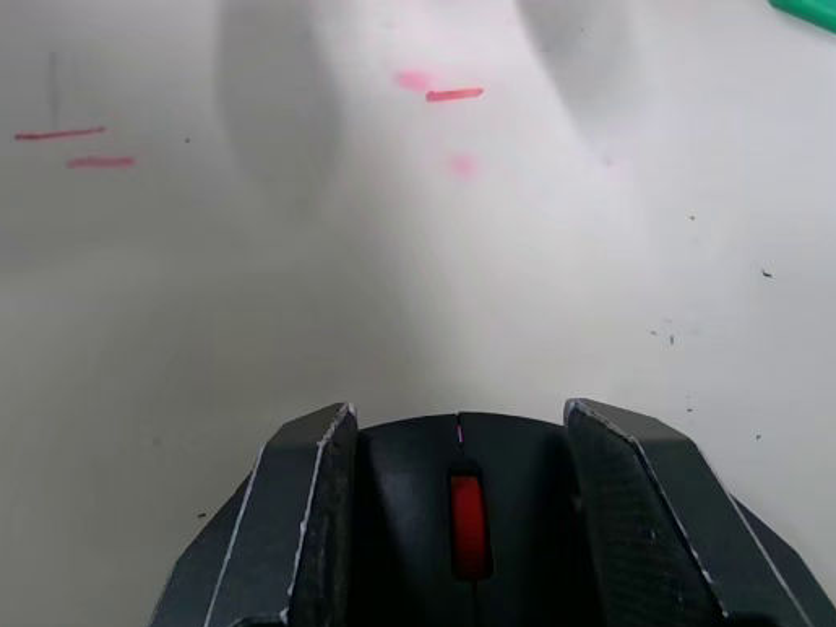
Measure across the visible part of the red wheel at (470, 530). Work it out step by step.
True span ≈ 1.6 cm
Edge pixels: (468, 471), (472, 580)
Span in the image = √((472 − 468)² + (580 − 471)²) = 109 px
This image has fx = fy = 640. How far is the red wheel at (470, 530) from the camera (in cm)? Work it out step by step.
Depth = focal length × true span / span in the image = 640 × 1.6 / 109 = 9.4 cm
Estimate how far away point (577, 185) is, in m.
0.147
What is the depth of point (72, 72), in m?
0.165
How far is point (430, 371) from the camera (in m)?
0.131
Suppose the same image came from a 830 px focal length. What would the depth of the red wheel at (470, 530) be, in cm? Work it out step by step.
Depth = focal length × true span / span in the image = 830 × 1.6 / 109 = 12.2 cm
